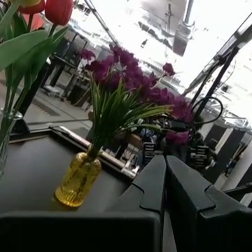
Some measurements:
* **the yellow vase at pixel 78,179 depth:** 18 inches.
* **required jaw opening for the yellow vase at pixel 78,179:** 2 inches.
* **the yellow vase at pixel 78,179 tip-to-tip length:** 4 inches.
